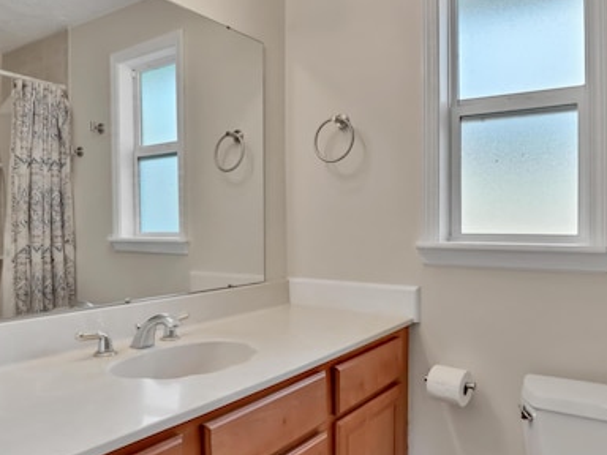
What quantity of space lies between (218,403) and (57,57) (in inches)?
41.7

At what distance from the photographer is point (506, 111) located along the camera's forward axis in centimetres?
166

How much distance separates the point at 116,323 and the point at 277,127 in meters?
1.05

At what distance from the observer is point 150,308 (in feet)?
5.30

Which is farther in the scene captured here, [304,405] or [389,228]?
[389,228]

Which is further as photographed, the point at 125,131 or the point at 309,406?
the point at 125,131

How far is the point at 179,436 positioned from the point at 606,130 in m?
1.43

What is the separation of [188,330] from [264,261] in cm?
48

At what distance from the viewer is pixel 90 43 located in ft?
4.86

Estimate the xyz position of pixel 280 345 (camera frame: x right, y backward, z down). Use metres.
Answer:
(-0.06, -1.46, 0.35)

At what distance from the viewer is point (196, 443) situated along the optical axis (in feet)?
3.32

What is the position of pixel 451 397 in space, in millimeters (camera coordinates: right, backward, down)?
(505, -1618, 576)

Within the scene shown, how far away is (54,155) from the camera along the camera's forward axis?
143 cm

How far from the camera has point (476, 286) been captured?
65.5 inches

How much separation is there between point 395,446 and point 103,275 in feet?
3.79

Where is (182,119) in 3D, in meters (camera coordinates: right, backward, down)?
(-0.43, -1.77, -0.39)

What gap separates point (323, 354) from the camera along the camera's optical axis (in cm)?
134

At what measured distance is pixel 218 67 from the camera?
6.09ft

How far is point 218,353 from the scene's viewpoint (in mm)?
1550

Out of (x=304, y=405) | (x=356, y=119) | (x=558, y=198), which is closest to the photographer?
(x=304, y=405)

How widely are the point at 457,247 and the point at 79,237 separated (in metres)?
1.21

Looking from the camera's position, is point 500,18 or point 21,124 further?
point 500,18

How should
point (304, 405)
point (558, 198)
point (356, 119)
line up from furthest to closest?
point (356, 119), point (558, 198), point (304, 405)
